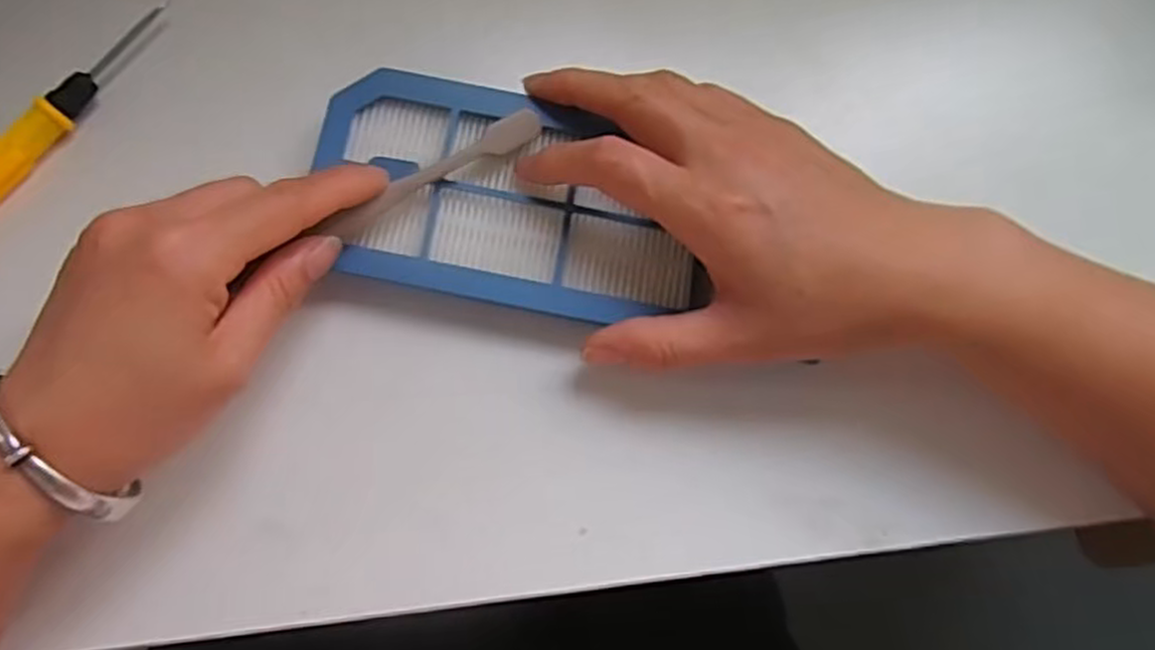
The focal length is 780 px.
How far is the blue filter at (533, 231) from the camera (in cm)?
31.3
